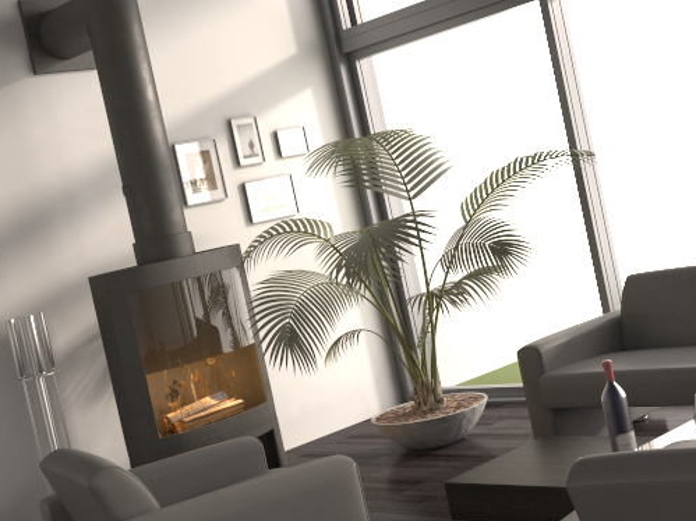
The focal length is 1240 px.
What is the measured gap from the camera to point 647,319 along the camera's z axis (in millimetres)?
5721

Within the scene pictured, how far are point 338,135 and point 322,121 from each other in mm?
142

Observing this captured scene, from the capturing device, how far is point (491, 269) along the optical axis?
6228mm

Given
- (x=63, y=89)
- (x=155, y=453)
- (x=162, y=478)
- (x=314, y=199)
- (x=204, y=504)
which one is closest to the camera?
(x=204, y=504)

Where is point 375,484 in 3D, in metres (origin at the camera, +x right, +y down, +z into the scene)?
(0.13, 1.06, 5.84)

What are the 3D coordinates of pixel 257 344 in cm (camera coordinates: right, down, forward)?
(-46, 43, 628)

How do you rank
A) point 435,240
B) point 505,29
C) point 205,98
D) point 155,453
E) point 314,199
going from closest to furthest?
1. point 155,453
2. point 205,98
3. point 314,199
4. point 435,240
5. point 505,29

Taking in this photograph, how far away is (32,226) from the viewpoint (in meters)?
6.21

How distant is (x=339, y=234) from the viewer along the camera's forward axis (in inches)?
276

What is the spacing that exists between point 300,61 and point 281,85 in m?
0.23

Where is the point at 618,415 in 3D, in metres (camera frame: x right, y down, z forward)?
(0.92, 0.53, 4.20)

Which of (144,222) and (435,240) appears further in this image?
(435,240)

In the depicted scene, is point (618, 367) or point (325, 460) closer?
point (325, 460)

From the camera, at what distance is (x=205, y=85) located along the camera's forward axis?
7.01m

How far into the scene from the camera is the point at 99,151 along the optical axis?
256 inches

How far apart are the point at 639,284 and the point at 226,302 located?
199 centimetres

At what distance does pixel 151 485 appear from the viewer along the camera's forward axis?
14.7ft

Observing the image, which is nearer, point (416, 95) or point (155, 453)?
point (155, 453)

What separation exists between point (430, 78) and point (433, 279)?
4.43 ft

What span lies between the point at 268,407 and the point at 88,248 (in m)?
1.25

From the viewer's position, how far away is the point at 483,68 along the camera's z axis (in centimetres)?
860

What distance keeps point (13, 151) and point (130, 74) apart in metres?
0.76

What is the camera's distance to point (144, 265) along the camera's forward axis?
586cm
